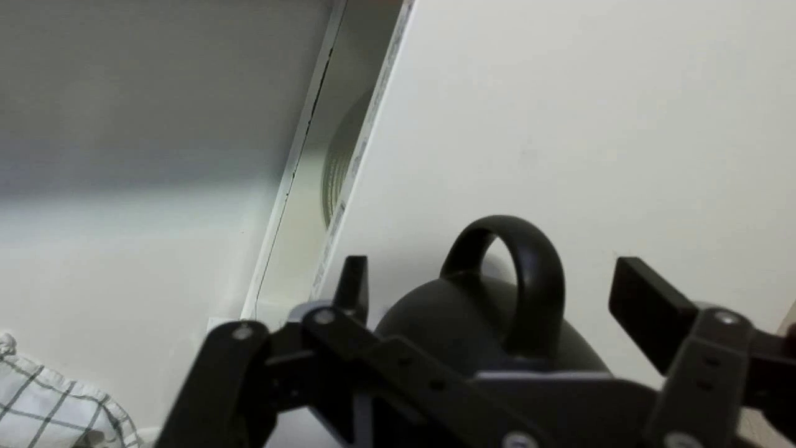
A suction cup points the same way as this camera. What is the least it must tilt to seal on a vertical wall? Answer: About 66°
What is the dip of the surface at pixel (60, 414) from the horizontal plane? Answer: About 62°
